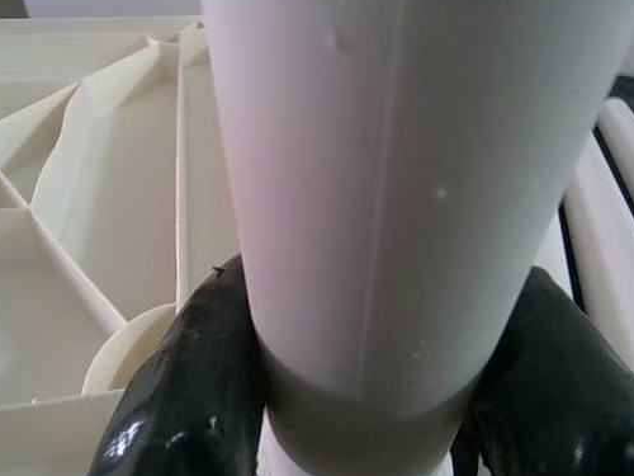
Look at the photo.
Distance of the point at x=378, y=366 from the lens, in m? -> I'd say 0.059 m.
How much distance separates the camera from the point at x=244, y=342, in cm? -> It's roughly 6.5 cm from the lens.
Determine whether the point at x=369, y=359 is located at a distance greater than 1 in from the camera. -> Yes
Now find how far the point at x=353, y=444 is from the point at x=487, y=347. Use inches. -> About 0.9 in apart.
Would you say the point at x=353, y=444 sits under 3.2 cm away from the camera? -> No
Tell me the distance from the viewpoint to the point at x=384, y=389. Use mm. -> 61 mm.
